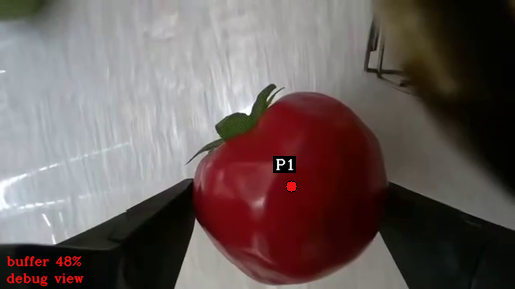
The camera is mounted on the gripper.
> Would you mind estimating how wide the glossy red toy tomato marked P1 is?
The width across the glossy red toy tomato marked P1 works out to 0.064 m.
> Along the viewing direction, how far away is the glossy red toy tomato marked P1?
The glossy red toy tomato marked P1 lies at roughly 0.073 m from the camera.
